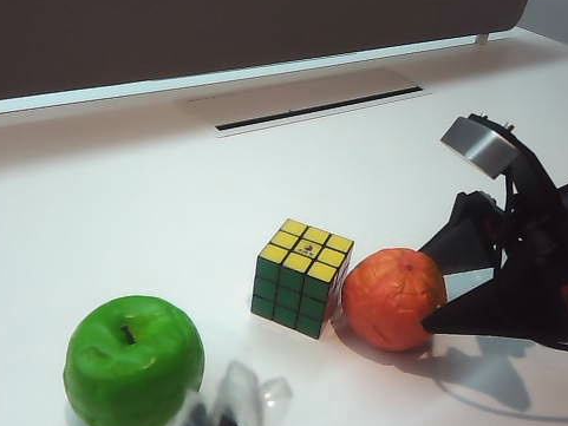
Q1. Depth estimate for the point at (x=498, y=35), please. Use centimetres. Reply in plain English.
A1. From the viewpoint of this photo, the point at (x=498, y=35) is 116.5 cm away.

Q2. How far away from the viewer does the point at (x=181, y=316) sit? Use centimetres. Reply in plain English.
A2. The camera's distance to the point at (x=181, y=316) comes out to 31.7 cm.

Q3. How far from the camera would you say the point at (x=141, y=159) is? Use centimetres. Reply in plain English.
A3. The distance between the lens and the point at (x=141, y=159) is 58.5 cm.

